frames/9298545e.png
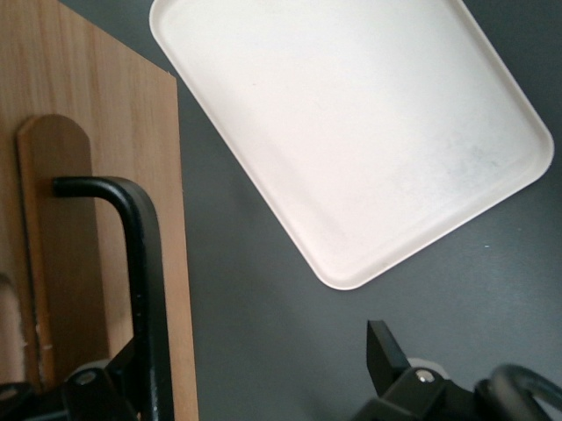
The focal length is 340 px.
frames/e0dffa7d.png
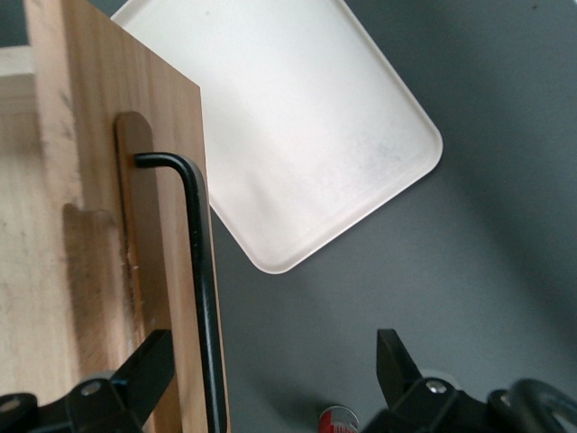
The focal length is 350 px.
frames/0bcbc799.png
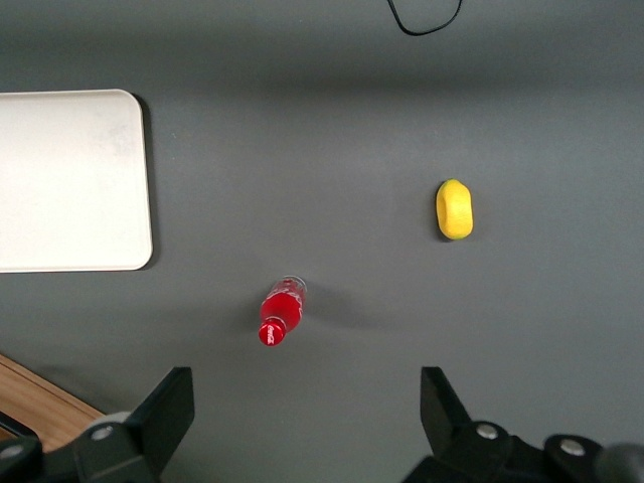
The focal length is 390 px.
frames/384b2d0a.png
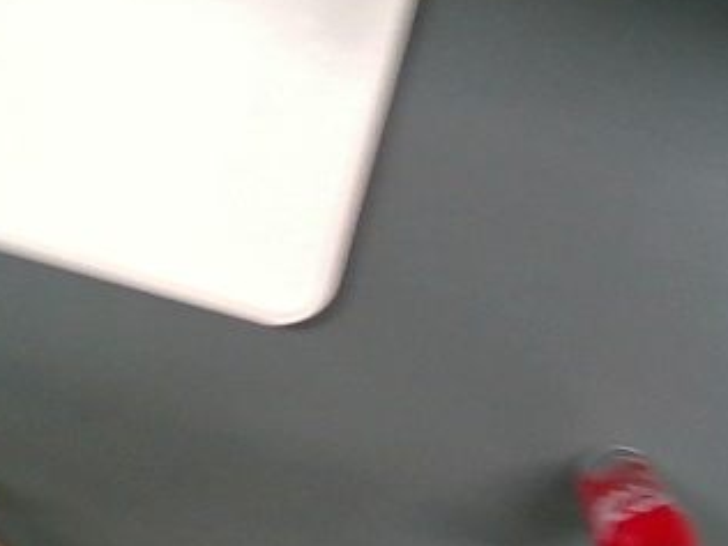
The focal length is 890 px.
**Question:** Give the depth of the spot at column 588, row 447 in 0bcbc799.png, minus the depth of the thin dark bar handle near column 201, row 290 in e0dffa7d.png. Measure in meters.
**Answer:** -0.069 m.

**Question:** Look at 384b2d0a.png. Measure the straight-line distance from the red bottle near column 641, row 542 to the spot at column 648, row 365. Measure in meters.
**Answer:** ~0.153 m.

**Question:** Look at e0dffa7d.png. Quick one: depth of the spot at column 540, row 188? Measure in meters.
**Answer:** ~0.396 m.

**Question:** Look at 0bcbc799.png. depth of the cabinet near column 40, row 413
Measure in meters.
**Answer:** ~0.575 m.

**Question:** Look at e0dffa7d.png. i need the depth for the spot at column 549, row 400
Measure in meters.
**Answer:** ~0.090 m.

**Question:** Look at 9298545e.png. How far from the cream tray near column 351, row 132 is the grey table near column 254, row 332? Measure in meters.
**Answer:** ~0.260 m.

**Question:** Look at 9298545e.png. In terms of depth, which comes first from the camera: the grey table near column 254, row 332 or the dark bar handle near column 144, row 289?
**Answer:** The dark bar handle.

